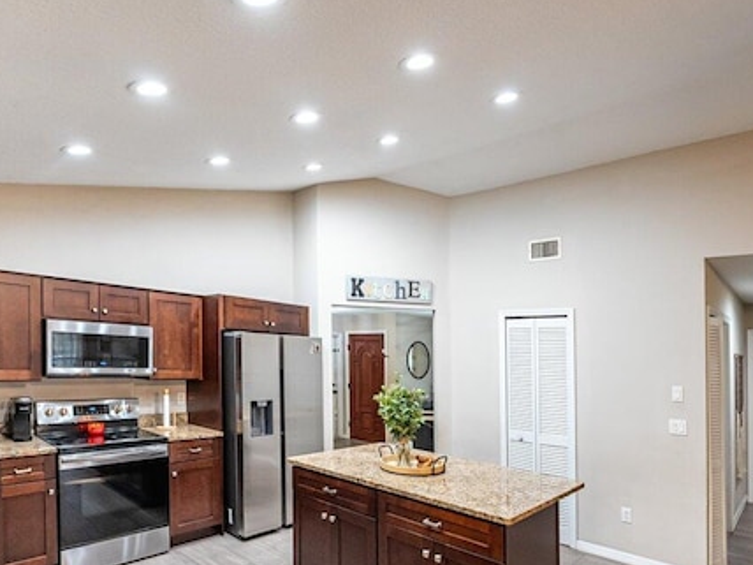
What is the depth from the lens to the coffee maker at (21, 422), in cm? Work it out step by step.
Edge pixels: (20, 396), (20, 442)
Physical size across the view ≈ 32.1 cm
Size in pixels = 442 − 396 = 46 px
Focal length ≈ 560 px
Depth = focal length × physical size ÷ size in pixels = 560 × 32.1 ÷ 46 = 390.8 cm
